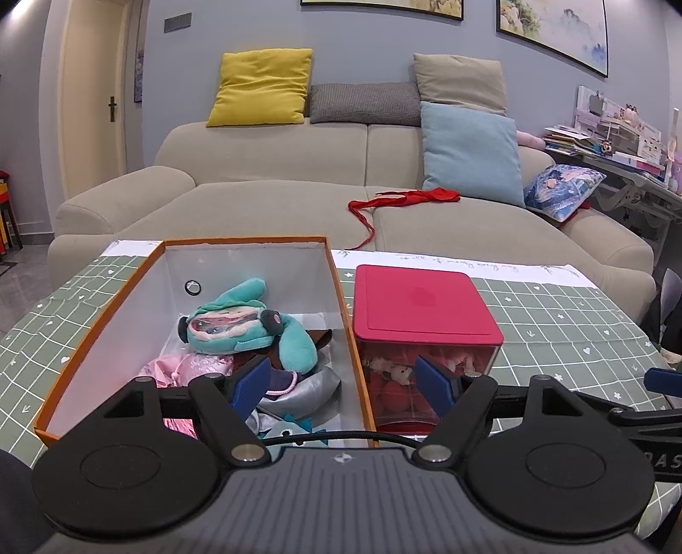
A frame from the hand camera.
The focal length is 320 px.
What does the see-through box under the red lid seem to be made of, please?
Clear plastic
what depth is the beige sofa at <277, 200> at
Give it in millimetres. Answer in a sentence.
The beige sofa at <277, 200> has a depth from the camera of 947 mm.
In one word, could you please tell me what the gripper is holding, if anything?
Nothing
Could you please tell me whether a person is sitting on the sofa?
No, nobody is sitting on the sofa.
